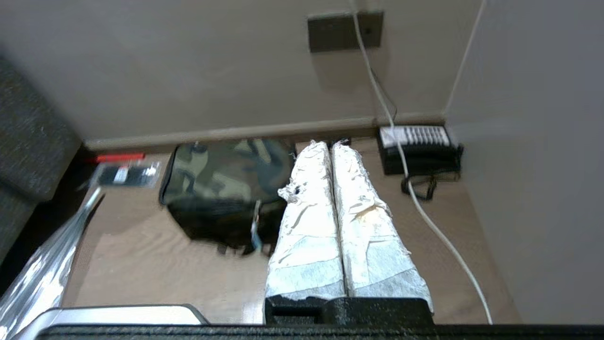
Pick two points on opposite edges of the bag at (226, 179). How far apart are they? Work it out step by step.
Actual span ≈ 25.3 cm
Endpoints: (215, 241), (233, 141)
Apparent span = √((233 − 215)² + (241 − 141)²) = 102 px
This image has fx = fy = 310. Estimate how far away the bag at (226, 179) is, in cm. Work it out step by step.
Distance = focal length × actual span / apparent span = 310 × 25.3 / 102 = 76.9 cm
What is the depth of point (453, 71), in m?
0.81
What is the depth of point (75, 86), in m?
0.81
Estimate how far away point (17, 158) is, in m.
0.73
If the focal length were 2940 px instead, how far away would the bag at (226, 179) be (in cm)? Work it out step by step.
Distance = focal length × actual span / apparent span = 2940 × 25.3 / 102 = 729.2 cm
